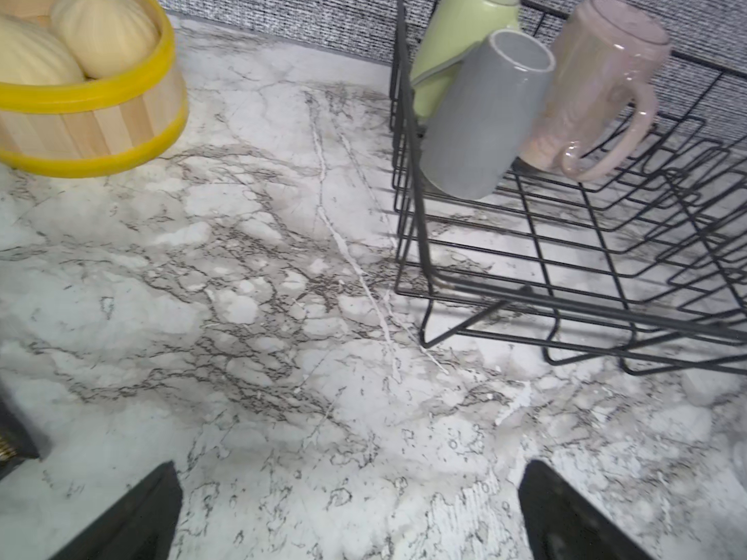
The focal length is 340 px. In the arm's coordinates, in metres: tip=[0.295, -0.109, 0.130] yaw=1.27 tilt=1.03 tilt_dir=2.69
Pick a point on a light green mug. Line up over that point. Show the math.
Light green mug: at (478, 10)
Where the gripper would land: (293, 493)
Offset right in the image ≈ 0.108 m
Offset up in the image ≈ 0.309 m
Image right, in the arm's axes = (cos(yaw), sin(yaw)) = (cos(1.27), sin(1.27)) = (0.296, 0.955)
Image up, in the arm's axes = (-sin(yaw), cos(yaw)) = (-0.955, 0.296)
Move = offset right * image right + offset up * image up = 0.108 * (0.296, 0.955) + 0.309 * (-0.955, 0.296) = (-0.263, 0.195) m
Target = tip + move = (0.295, -0.109) + (-0.263, 0.195) = (0.032, 0.086) m
Distance to move = sqrt((-0.263)^2 + 0.195^2) = 0.327 m
Lined up before the move (within 0.02 m)? 0.327 >= 0.02, so no
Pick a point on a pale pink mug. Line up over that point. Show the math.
Pale pink mug: at (611, 48)
Where the gripper would land: (293, 493)
Offset right in the image ≈ 0.212 m
Offset up in the image ≈ 0.282 m
Image right, in the arm's axes = (cos(yaw), sin(yaw)) = (cos(1.27), sin(1.27)) = (0.296, 0.955)
Image up, in the arm's axes = (-sin(yaw), cos(yaw)) = (-0.955, 0.296)
Move = offset right * image right + offset up * image up = 0.212 * (0.296, 0.955) + 0.282 * (-0.955, 0.296) = (-0.207, 0.286) m
Target = tip + move = (0.295, -0.109) + (-0.207, 0.286) = (0.088, 0.177) m
Distance to move = sqrt((-0.207)^2 + 0.286^2) = 0.353 m
Lined up before the move (within 0.02 m)? 0.353 >= 0.02, so no
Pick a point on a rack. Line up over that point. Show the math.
Rack: at (659, 266)
Where the gripper would land: (293, 493)
Offset right in the image ≈ 0.369 m
Offset up in the image ≈ 0.197 m
Image right, in the arm's axes = (cos(yaw), sin(yaw)) = (cos(1.27), sin(1.27)) = (0.296, 0.955)
Image up, in the arm's axes = (-sin(yaw), cos(yaw)) = (-0.955, 0.296)
Move = offset right * image right + offset up * image up = 0.369 * (0.296, 0.955) + 0.197 * (-0.955, 0.296) = (-0.079, 0.411) m
Target = tip + move = (0.295, -0.109) + (-0.079, 0.411) = (0.216, 0.302) m
Distance to move = sqrt((-0.079)^2 + 0.411^2) = 0.419 m
Lined up before the move (within 0.02 m)? 0.419 >= 0.02, so no
